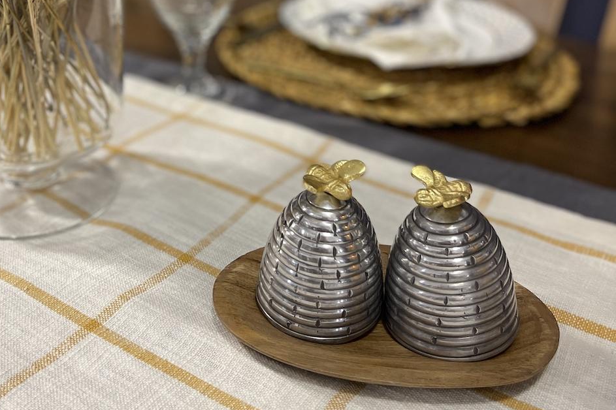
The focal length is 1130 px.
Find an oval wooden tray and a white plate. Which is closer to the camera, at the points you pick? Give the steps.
Oval wooden tray: at (379, 343), depth: about 65.2 cm
White plate: at (407, 44), depth: about 103.3 cm
Comparison: 65.2 < 103.3
Closer: oval wooden tray
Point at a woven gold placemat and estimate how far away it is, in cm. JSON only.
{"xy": [397, 87], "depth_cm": 96.6}
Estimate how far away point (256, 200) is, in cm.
79.5
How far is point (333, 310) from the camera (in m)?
0.646
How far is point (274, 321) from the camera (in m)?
0.660
